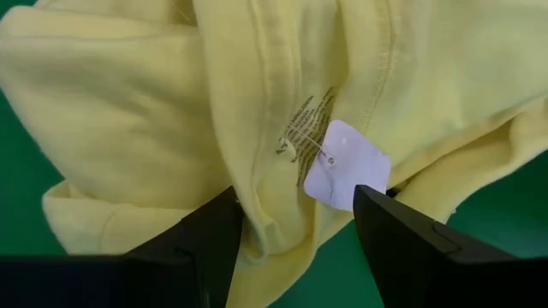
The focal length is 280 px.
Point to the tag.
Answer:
(344, 164)

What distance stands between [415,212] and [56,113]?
11.2cm

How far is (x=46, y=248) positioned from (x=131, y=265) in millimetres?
109

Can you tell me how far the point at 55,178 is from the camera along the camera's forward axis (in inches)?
4.74

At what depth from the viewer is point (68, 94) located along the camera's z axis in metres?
0.09

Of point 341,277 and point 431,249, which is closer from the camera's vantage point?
point 431,249

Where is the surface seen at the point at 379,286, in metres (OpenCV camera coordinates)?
(0.036, 0.044, 0.092)

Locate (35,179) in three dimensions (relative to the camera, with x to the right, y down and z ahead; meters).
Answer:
(-0.102, 0.010, 0.118)

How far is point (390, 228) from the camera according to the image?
8.0cm

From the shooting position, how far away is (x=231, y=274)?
86 mm

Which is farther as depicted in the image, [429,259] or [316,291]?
[316,291]

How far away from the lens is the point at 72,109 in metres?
0.09

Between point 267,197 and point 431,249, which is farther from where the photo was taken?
point 267,197

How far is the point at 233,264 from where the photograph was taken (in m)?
0.09

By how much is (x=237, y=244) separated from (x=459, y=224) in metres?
0.15

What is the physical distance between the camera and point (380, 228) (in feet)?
0.28

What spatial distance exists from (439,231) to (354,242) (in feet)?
0.31

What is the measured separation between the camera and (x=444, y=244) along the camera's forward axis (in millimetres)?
61
